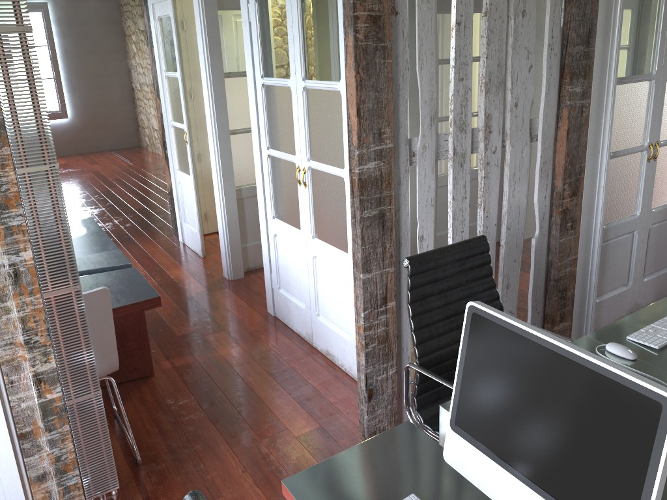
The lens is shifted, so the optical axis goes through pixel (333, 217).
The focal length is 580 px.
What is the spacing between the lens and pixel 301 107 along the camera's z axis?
3.11m

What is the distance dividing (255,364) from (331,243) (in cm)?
90

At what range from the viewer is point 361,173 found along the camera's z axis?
228cm

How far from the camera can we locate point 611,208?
340 centimetres

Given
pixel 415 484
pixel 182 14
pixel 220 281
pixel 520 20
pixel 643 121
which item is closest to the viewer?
pixel 415 484

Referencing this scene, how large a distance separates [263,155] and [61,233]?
194cm

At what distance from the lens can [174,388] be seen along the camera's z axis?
3.21m

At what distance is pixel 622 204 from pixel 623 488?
9.03 ft

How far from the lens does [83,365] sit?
1.93 metres

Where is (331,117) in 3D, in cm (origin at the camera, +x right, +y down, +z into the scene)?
(-1, -50, 290)

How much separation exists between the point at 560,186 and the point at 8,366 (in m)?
2.59

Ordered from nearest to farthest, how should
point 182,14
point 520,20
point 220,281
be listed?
point 520,20, point 220,281, point 182,14

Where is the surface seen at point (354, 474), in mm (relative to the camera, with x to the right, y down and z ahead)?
(53, 665, 1491)

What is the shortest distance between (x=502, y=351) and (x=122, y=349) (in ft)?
8.38

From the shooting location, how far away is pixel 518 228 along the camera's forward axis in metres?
2.95

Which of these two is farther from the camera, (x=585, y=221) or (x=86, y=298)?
(x=585, y=221)

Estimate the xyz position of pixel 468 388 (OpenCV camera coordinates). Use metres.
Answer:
(0.31, 0.40, 1.35)

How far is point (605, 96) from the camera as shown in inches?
119

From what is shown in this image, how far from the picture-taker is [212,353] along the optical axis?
356cm

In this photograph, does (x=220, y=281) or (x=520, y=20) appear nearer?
(x=520, y=20)

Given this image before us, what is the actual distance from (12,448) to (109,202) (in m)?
5.72

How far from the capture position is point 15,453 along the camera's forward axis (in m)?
1.92

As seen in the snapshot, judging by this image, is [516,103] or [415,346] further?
[516,103]
